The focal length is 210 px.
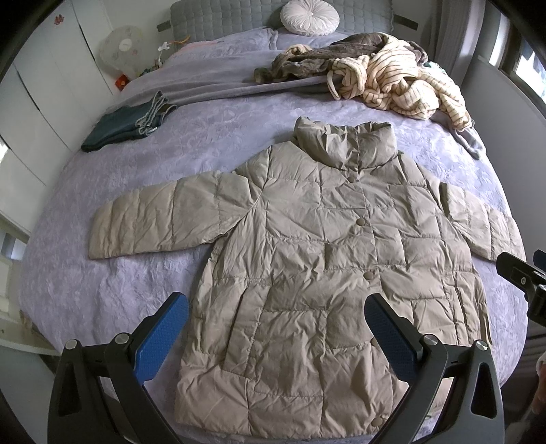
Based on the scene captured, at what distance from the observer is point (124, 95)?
2.242 feet

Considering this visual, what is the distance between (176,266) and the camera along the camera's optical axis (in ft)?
1.04

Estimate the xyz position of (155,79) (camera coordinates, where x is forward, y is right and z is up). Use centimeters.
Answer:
(70.1, -58.5, 76.5)

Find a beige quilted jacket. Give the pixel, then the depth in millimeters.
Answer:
(307, 256), 275 millimeters

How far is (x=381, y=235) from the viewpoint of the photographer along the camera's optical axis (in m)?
0.28

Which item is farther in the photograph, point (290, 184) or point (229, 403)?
point (290, 184)

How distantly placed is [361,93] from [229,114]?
377 mm

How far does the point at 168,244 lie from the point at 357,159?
34.5cm

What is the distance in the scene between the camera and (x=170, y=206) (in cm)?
33.9

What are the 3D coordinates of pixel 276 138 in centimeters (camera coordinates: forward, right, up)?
(42.8, 0.4, 21.1)

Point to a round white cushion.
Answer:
(310, 17)

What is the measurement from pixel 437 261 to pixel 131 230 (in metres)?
0.53

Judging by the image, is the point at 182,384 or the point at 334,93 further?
the point at 334,93

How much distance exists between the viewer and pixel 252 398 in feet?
0.61

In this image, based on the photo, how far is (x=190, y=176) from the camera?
35.9cm

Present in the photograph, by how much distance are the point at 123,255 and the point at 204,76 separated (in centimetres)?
72.2

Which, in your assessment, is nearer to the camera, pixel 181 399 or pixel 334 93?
pixel 181 399

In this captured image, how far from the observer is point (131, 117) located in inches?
20.01

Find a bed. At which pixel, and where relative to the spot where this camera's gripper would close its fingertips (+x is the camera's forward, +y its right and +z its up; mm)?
(102, 273), offset (188, -351, -44)

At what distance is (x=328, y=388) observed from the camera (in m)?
0.18
